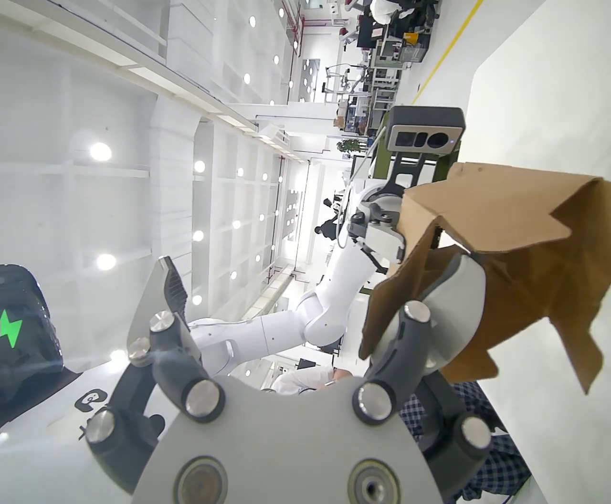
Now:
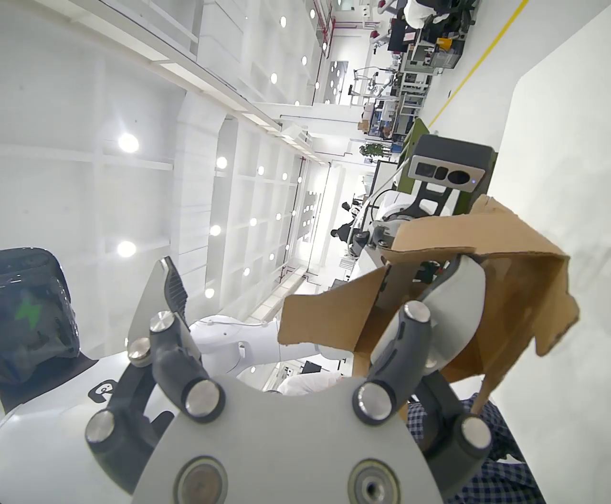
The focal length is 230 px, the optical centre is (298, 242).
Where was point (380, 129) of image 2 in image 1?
[355, 124]
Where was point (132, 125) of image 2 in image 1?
[104, 133]
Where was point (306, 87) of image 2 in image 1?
[280, 86]
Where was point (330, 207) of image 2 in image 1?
[312, 205]
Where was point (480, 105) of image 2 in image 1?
[449, 96]
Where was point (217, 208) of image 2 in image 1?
[198, 213]
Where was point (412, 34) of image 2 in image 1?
[380, 30]
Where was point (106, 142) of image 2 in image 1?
[77, 152]
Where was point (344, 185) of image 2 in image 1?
[325, 182]
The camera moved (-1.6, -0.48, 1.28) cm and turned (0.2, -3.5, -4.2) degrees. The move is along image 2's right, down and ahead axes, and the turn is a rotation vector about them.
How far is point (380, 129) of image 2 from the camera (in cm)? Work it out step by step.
Match in image 1: (355, 124)
Lens distortion: small
Corrected for the turn = (355, 124) rotated by (-0.2, 3.5, 4.2) degrees = (379, 128)
Shift in x = 379 - 380 = -1 px, too small to triangulate
Depth ≈ 487.1 cm
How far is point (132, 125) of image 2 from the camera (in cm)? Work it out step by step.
Match in image 1: (104, 133)
Lens distortion: too large to triangulate
Depth ≈ 342.1 cm
